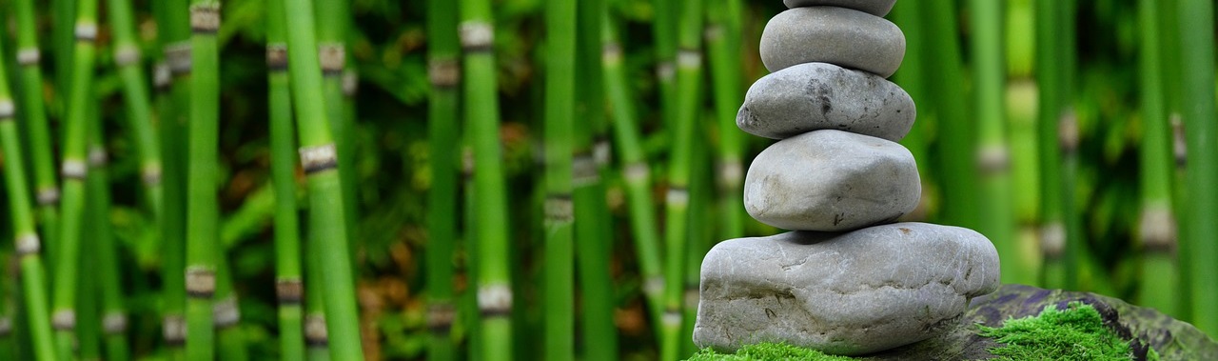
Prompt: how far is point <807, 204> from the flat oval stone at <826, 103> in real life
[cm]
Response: It comes to 3.9 cm.

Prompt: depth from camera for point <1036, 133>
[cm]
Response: It's about 70.4 cm away.

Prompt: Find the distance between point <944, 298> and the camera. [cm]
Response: The camera is 58.7 cm from point <944, 298>.

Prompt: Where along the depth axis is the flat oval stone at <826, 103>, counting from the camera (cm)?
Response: Maybe 58.7 cm.

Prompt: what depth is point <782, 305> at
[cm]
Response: Approximately 59.0 cm.

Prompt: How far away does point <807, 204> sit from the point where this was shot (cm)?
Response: It's roughly 57.5 cm from the lens.

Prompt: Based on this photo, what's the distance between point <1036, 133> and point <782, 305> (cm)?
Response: Roughly 18.1 cm.

